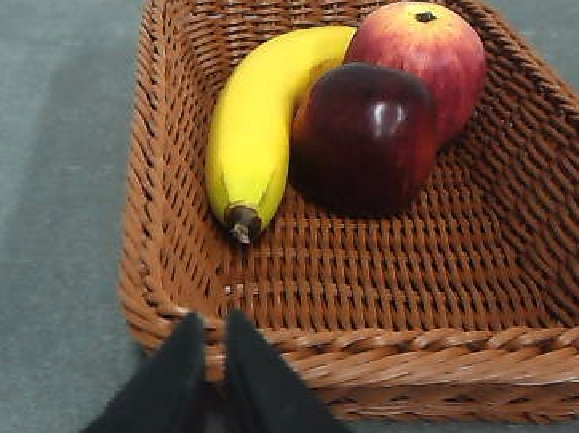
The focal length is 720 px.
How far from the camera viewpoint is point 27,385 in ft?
0.851

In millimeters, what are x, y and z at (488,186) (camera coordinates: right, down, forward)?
(95, -15, 360)

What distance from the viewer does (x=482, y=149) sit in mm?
373

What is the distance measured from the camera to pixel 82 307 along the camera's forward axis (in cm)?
29.2

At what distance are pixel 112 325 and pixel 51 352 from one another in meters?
0.025

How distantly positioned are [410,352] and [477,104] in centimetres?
20.6

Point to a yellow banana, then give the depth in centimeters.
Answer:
(263, 119), 32.7 centimeters

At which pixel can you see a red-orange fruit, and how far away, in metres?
(424,50), 0.345 metres

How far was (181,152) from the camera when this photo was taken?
0.997ft

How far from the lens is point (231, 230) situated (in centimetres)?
29.2

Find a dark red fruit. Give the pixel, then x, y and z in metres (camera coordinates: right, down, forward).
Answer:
[365, 138], at (0.032, -0.033, 0.312)

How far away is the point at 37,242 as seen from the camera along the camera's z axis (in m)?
0.321

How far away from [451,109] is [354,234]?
3.12 inches

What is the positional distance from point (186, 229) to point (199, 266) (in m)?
0.016

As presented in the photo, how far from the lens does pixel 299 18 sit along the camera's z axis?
43.1 cm

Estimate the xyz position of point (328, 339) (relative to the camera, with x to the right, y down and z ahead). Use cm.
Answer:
(1.1, 3.5, 21.2)

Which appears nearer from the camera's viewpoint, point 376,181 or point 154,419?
point 154,419

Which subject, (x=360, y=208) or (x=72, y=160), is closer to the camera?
(x=360, y=208)

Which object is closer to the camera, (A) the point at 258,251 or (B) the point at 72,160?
(A) the point at 258,251

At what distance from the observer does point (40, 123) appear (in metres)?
0.402
